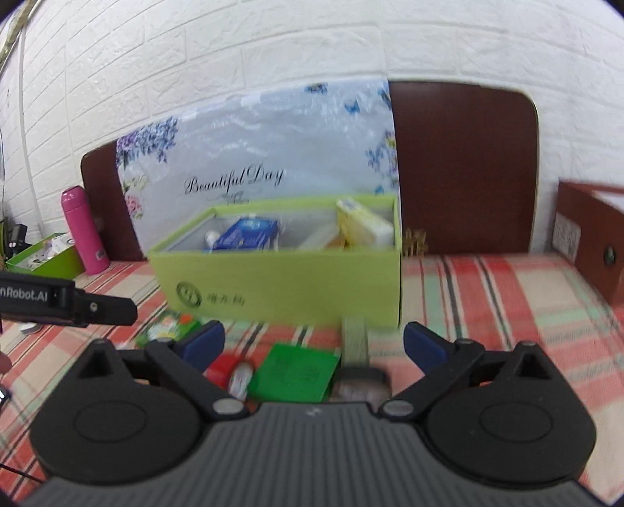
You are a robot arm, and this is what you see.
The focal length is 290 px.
Seen from the camera, the surface at [330, 179] lies at a depth of 38.3 cm.
Comparing the surface at [250, 201] and the brown headboard at [464, 168], the more distant object is the surface at [250, 201].
In camera coordinates, the plain green box at [295, 373] has a depth of 21.6 cm.
Between the surface at [296, 356] and the surface at [507, 432], the greater distance from the camera belongs to the surface at [296, 356].
